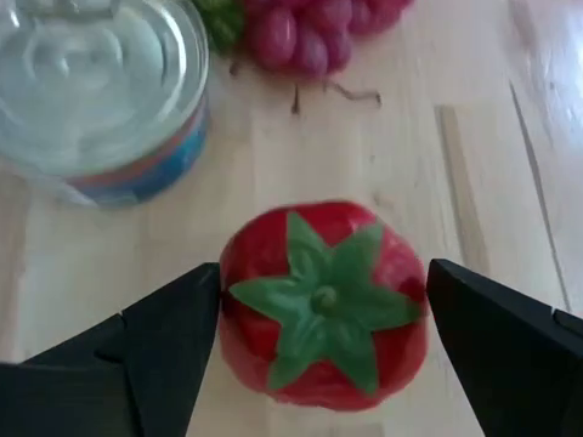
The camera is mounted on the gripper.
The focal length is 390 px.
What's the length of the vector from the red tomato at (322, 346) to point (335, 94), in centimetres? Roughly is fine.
roughly 13 cm
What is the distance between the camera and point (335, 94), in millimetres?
About 186 mm from the camera.
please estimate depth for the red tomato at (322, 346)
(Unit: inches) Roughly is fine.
The red tomato at (322, 346) sits about 4 in away.
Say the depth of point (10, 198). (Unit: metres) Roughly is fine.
I'd estimate 0.16 m.
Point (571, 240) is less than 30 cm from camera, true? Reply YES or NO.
YES
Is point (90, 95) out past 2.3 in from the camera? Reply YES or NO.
YES
